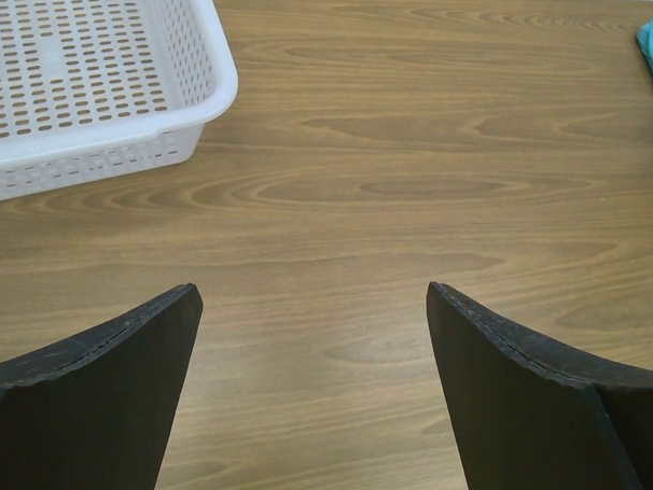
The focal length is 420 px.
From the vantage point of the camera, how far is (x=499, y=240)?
40.1 cm

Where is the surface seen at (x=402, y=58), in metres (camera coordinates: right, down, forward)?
(0.085, -0.209, 0.470)

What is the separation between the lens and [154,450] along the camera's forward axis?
0.365 feet

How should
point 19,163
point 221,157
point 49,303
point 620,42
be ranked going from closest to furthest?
point 19,163 < point 49,303 < point 221,157 < point 620,42

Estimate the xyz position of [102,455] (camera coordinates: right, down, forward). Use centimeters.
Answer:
(-4.6, 4.3, 8.6)

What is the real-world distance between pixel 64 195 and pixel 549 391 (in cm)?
37.4

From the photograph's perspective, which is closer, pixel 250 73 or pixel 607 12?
pixel 250 73

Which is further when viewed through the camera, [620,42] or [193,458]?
[620,42]

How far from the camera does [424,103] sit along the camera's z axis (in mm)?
450

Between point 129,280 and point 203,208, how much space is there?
0.08 metres

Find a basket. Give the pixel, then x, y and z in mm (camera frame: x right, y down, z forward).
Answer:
(111, 143), at (-128, -60, 251)

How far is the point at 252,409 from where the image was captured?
1.003 feet

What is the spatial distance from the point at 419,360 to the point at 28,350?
0.29 metres

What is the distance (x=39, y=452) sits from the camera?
0.224 ft

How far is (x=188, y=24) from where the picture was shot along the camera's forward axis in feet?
1.07

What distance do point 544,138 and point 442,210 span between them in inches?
6.69

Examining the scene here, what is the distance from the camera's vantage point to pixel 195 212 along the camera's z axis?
355 millimetres

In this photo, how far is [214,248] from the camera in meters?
0.35
